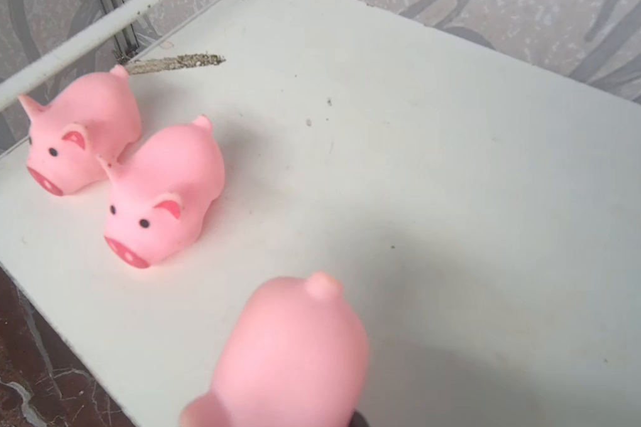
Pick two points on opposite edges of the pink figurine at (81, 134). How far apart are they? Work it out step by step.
Actual size ≈ 3.5 cm
Opposite edges: (68, 85), (95, 181)
Apparent size = √((95 - 68)² + (181 - 85)²) = 100 px
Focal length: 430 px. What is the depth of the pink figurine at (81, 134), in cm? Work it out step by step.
Depth = focal length · actual size / apparent size = 430 · 3.5 / 100 = 15.1 cm
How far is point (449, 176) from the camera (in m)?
0.155
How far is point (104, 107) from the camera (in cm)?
15.5
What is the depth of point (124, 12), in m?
0.186
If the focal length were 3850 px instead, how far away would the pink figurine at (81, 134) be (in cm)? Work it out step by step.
Depth = focal length · actual size / apparent size = 3850 · 3.5 / 100 = 134.8 cm
